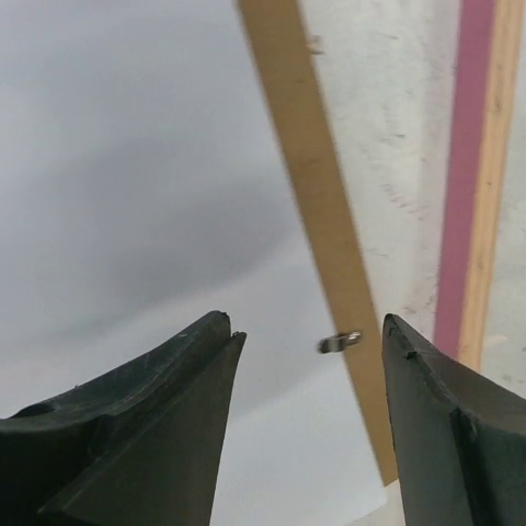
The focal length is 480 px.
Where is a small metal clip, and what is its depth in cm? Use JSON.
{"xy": [340, 342], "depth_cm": 22.2}
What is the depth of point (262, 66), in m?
0.172
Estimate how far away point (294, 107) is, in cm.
18.1
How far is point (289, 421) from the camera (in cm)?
22.7
